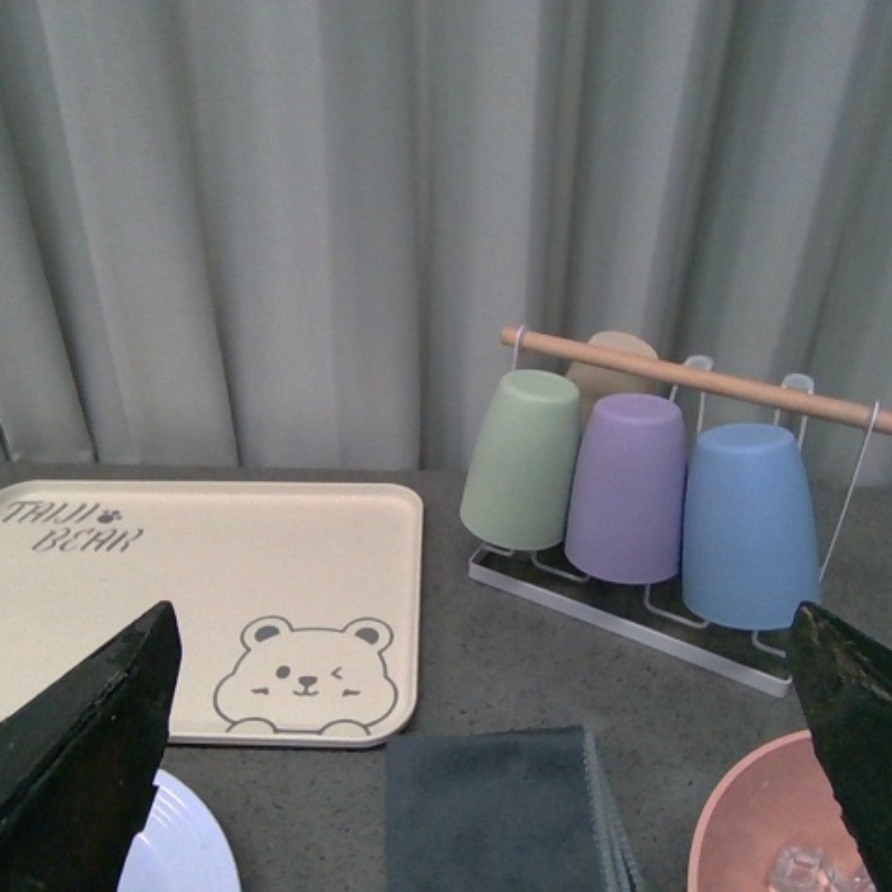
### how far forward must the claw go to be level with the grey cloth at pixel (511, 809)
166 millimeters

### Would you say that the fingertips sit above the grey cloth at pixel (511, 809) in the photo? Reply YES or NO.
YES

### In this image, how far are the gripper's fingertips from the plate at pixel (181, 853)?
322 millimeters

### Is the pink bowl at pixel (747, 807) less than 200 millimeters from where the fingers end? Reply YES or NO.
NO

